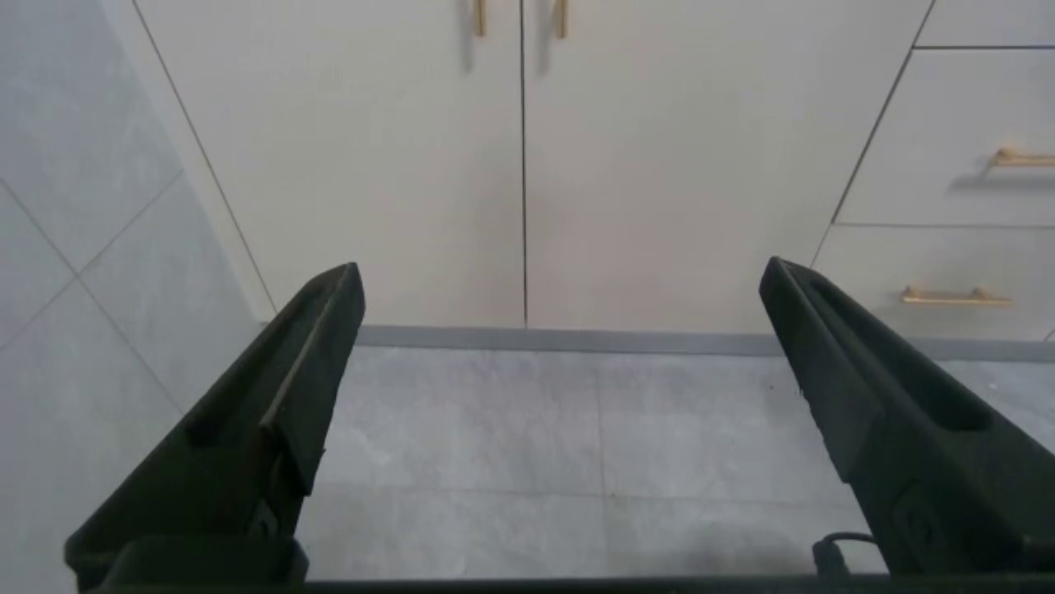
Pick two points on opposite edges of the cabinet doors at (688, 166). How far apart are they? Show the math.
True size: about 42.2 cm
Opposite edges: (526, 166), (854, 166)
Apparent size = 854 - 526 = 328 px
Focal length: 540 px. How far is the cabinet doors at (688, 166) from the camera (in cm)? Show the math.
Distance = focal length * true size / apparent size = 540 * 42.2 / 328 = 69.5 cm
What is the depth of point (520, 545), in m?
0.762
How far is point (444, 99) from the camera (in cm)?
64.3
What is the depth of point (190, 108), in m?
0.655
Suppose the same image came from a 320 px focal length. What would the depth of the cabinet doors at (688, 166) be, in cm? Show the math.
Distance = focal length * true size / apparent size = 320 * 42.2 / 328 = 41.2 cm
